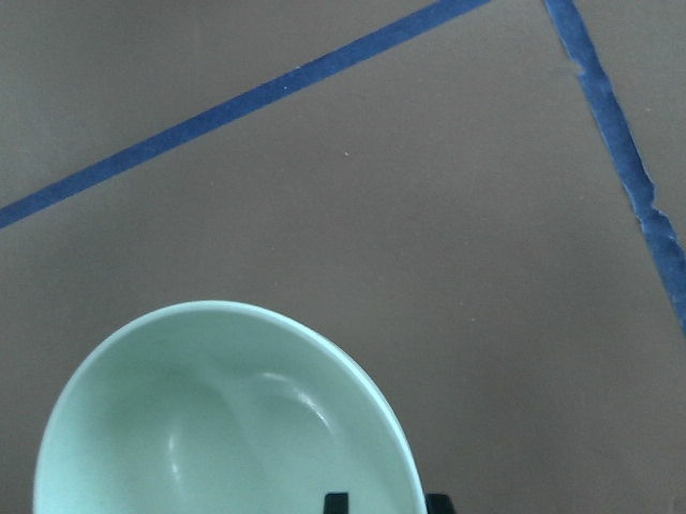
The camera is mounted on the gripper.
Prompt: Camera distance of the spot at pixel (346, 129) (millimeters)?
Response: 211 mm

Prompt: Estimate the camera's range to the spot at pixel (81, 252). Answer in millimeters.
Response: 243 mm

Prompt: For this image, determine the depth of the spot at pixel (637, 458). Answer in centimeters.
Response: 18 cm

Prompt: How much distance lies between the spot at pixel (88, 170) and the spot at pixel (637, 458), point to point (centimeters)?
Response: 27 cm

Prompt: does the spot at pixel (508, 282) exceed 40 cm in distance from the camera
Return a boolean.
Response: false

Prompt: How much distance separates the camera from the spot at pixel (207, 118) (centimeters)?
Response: 23 cm

